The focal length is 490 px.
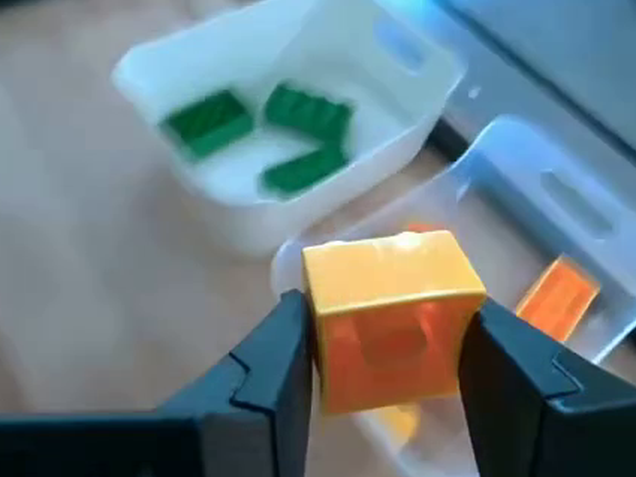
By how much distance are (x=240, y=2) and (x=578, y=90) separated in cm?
172.0

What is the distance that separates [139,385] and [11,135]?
21.8 centimetres

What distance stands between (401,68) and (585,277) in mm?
206

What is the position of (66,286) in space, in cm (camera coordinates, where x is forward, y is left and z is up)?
(30.2, 15.5, -2.9)

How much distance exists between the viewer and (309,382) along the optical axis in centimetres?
9.3

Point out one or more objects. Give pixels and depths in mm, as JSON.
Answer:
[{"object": "orange block", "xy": [388, 314], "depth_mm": 90}]

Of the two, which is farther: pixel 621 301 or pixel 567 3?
pixel 567 3

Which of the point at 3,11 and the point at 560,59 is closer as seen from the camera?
the point at 3,11

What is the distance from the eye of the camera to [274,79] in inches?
15.83

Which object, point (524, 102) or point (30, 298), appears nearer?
point (30, 298)

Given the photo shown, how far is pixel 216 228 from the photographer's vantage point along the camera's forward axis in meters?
0.320

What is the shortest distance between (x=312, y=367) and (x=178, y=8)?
1.468 ft

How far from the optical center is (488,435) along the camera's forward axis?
78 millimetres

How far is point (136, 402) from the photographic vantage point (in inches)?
10.73

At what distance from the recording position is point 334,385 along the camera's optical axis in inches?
3.78

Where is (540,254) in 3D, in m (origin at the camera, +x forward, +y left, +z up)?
(0.344, -0.161, -0.012)

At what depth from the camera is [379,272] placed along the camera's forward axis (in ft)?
0.315

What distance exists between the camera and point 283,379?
0.227 ft
